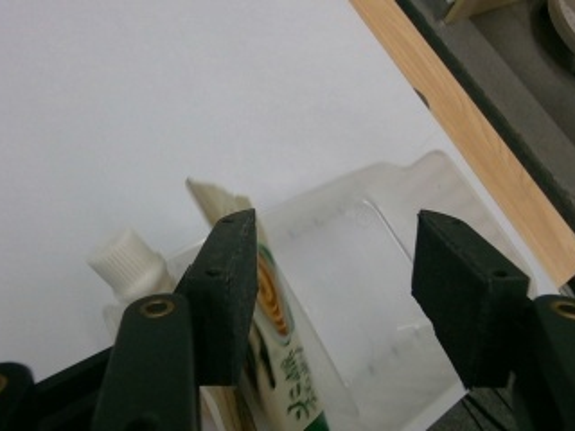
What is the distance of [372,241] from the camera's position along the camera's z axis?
331 millimetres

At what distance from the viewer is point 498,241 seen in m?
0.261

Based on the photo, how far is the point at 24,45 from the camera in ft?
1.077

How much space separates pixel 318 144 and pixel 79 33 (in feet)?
0.754

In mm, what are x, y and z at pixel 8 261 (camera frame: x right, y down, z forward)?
(-184, 30, 264)

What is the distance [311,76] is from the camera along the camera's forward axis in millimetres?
386

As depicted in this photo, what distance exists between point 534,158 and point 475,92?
304 mm

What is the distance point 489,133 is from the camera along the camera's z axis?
44.3 cm

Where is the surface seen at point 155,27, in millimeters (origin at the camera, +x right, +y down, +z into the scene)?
(-122, -174, 365)

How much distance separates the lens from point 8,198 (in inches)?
11.00

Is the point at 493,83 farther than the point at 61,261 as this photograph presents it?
Yes

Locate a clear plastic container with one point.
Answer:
(363, 270)

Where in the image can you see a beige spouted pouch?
[277, 360]

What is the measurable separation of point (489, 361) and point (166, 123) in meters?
0.312

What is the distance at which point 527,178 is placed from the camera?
429 mm

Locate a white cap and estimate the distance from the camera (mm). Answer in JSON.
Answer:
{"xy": [126, 257], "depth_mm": 122}

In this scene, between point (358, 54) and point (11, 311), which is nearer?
point (11, 311)

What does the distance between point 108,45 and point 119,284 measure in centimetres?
29.9

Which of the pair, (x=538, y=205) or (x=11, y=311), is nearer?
(x=11, y=311)

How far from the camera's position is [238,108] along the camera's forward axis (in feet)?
1.154
